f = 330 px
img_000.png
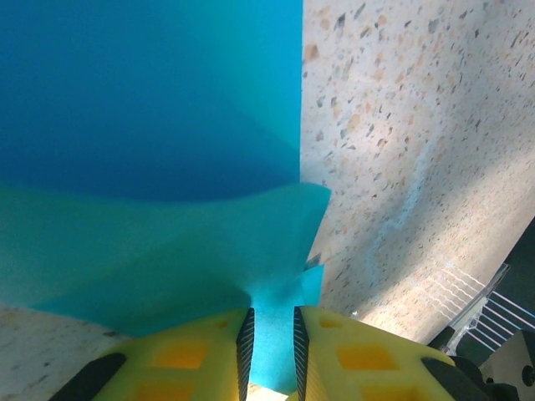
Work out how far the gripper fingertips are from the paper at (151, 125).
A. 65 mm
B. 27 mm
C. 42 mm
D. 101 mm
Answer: A
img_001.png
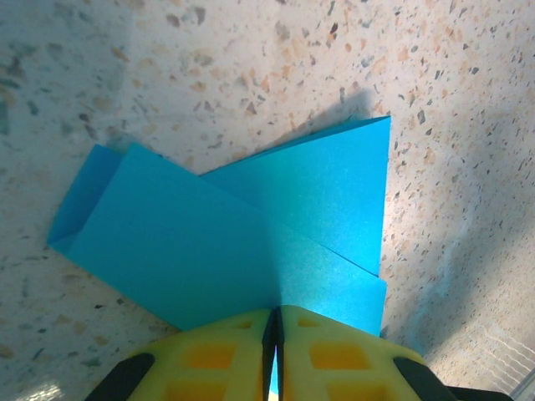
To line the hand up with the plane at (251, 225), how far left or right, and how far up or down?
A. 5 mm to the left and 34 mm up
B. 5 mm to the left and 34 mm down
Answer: A
